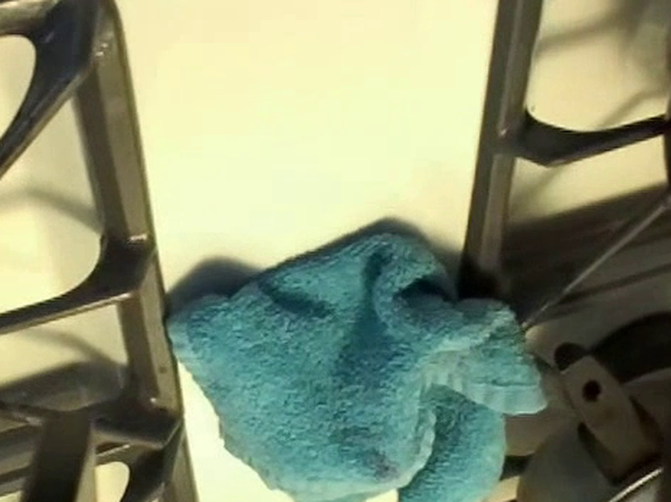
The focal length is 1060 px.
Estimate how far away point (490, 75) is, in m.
0.40
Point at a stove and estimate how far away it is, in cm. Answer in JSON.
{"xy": [294, 33], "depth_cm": 36.2}
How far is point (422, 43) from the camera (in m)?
0.38
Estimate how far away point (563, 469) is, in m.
0.53
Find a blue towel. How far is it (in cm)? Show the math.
Pixel: (339, 367)
Edge pixels: (225, 443), (521, 330)
Span in the image = √((521 − 225)² + (443 − 330)²) = 317 px
True span ≈ 14.2 cm
Depth = focal length × true span / span in the image = 1060 × 14.2 / 317 = 47.5 cm
